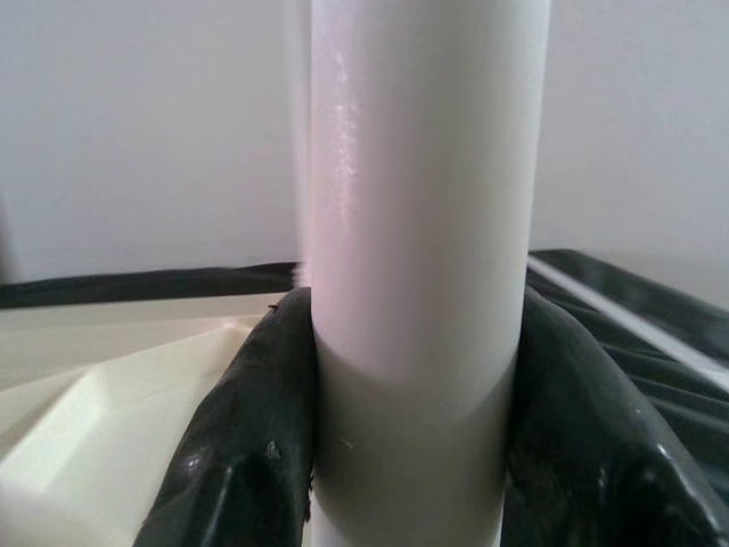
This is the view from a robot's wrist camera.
Depth of the surface at (96, 367) from the viewer? Give it in inches.
Answer:
10.4
What's the range from the camera to the surface at (457, 408)? Give it in inches.
Answer:
2.6
Any idea how far the surface at (410, 369) is from the surface at (457, 408)? Give it in inches.
Answer:
0.4
Can you measure the surface at (347, 131) to the surface at (489, 424)? Give it in inches.
Answer:
1.8
If I'm looking through this camera, how far away is the surface at (489, 424)? Give it in inches.
Answer:
2.7
How much distance separates the camera from the surface at (351, 523)? Give it in inches.
Answer:
2.9
How far off is the surface at (506, 288) from whoever took this picture? Give it in inches.
Answer:
2.6
